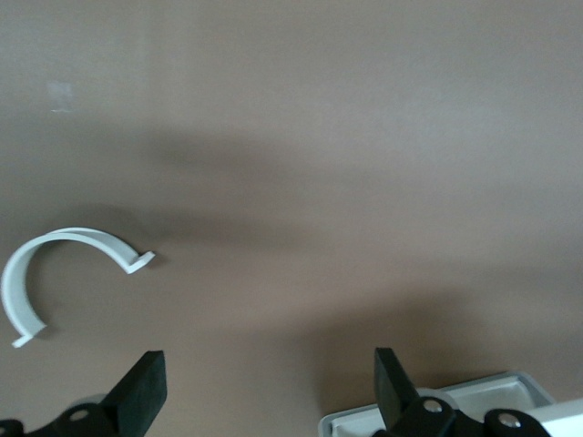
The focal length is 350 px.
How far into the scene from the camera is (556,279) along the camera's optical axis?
43.3 centimetres

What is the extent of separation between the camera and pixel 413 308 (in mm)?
440

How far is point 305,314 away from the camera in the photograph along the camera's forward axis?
438 mm

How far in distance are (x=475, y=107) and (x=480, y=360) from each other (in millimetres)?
322

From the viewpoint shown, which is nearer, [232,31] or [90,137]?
[232,31]

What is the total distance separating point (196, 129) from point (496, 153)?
13.03 inches

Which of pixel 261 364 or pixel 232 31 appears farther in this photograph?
pixel 261 364

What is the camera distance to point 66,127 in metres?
0.37

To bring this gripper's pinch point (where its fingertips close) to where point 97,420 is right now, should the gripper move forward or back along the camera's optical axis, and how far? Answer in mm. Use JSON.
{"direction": "back", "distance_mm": 64}

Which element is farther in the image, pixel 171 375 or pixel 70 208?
pixel 171 375

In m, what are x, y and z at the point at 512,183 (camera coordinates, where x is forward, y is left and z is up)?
(0.400, -0.249, 0.044)

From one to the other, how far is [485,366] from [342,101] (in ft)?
1.28

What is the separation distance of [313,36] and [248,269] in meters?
0.26

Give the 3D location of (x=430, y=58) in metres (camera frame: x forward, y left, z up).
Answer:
(0.362, -0.141, 0.169)

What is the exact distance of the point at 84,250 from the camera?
1.340 ft

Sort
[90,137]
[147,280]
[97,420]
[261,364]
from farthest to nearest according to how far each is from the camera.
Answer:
[261,364] > [147,280] > [90,137] > [97,420]

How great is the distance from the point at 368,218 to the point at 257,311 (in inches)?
6.94

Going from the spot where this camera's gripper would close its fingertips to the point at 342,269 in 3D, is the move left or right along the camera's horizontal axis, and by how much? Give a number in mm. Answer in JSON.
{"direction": "right", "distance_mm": 67}

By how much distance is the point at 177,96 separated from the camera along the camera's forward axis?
0.36 m

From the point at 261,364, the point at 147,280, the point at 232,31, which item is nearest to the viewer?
the point at 232,31

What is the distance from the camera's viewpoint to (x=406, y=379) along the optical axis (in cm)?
12.2

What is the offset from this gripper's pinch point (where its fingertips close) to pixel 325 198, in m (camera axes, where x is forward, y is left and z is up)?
(0.235, -0.046, 0.089)

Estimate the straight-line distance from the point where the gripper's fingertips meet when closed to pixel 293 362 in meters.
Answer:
0.32

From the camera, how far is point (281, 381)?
464 millimetres

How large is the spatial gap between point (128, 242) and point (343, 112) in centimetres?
28.3

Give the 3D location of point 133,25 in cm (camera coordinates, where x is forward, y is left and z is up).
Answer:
(34.6, 15.9, 19.5)

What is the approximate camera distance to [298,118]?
0.38 m
